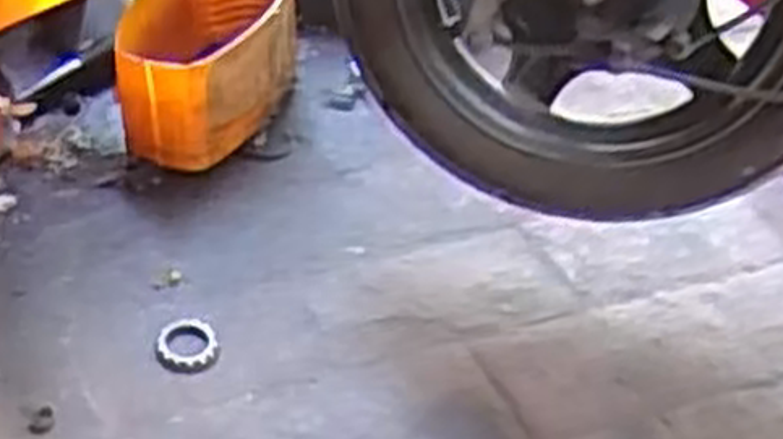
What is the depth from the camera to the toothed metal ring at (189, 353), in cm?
88.2
